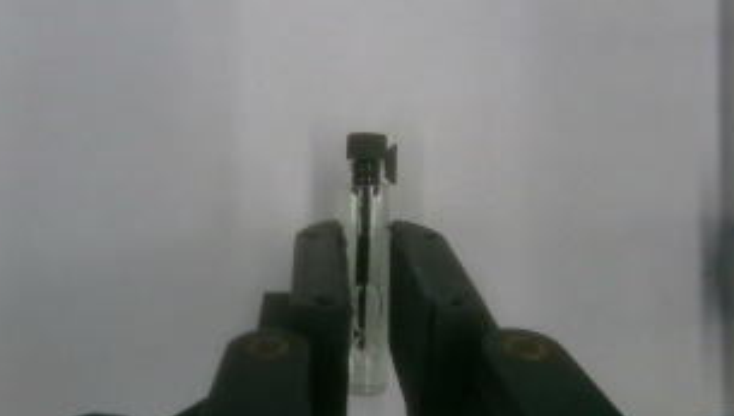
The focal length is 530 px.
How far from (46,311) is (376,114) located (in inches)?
3.58

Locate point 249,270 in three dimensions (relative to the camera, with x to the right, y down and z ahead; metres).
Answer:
(-0.028, 0.015, 0.121)

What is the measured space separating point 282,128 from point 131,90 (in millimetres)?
37

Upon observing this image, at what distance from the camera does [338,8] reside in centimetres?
12.6

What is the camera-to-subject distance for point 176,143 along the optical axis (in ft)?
0.39

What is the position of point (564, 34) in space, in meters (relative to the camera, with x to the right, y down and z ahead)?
(0.047, -0.042, 0.133)

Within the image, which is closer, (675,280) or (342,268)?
(342,268)

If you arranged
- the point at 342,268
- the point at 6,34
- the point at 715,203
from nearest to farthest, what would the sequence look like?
the point at 342,268, the point at 6,34, the point at 715,203

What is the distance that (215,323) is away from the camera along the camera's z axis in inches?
4.72

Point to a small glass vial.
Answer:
(364, 256)

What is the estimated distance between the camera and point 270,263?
0.12 meters

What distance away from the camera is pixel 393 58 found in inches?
5.00

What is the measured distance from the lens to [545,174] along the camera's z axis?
0.430ft

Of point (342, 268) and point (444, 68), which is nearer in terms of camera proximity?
point (342, 268)

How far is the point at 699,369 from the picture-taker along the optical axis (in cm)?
13.5

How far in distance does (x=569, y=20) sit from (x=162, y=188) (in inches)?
4.17

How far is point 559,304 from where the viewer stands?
0.429 ft

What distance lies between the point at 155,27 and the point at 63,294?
67 mm
